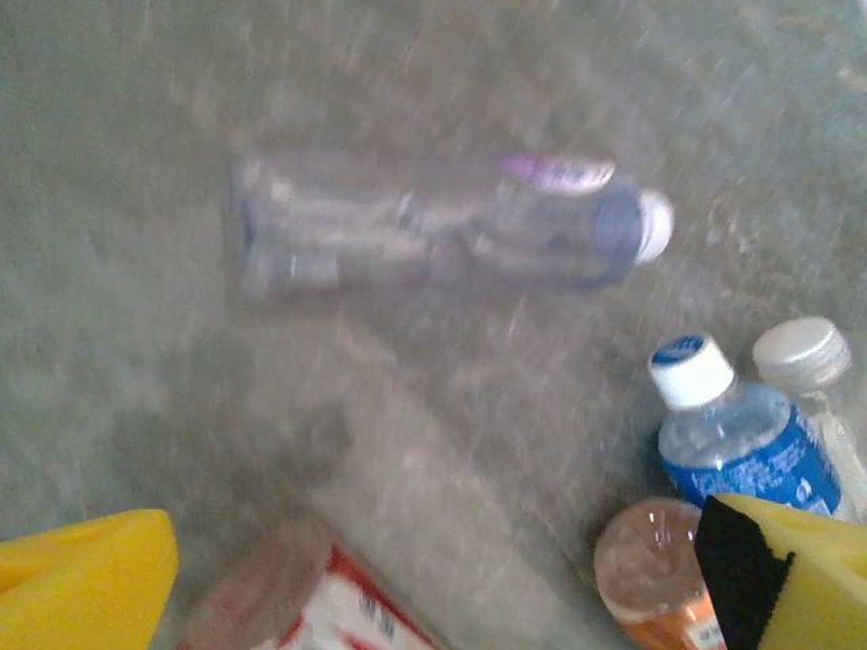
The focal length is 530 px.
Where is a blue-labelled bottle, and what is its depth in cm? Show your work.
Position in the image: (733, 434)
Edges: (673, 480), (799, 411)
Size in the image = sqrt((799 - 673)^2 + (480 - 411)^2) = 144 px
True size ≈ 6.0 cm
Depth = focal length * true size / size in the image = 530 * 6.0 / 144 = 22.1 cm
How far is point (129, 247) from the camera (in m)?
0.191
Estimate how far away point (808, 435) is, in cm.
22.4
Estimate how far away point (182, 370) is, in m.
0.194
